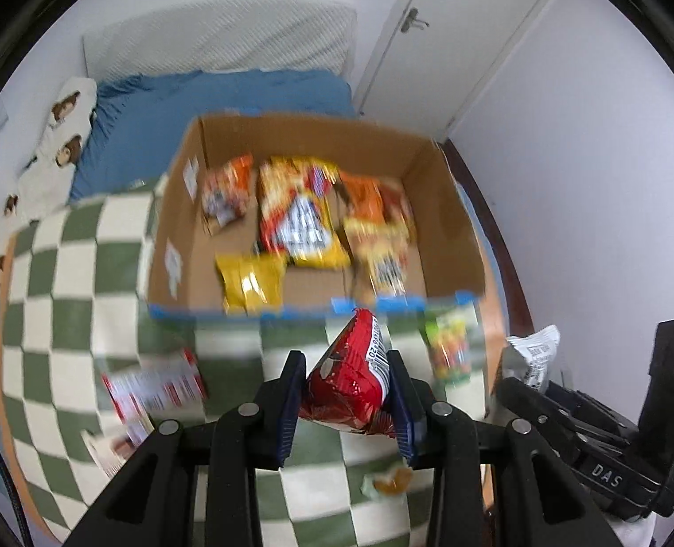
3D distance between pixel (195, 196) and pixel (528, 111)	200.7 cm
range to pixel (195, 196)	30.4 cm
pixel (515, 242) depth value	160.1 cm
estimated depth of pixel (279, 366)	27.9 cm
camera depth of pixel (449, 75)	140.0 cm
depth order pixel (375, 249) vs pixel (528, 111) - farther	Pixel (528, 111)
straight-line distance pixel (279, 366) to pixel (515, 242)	188.7 cm
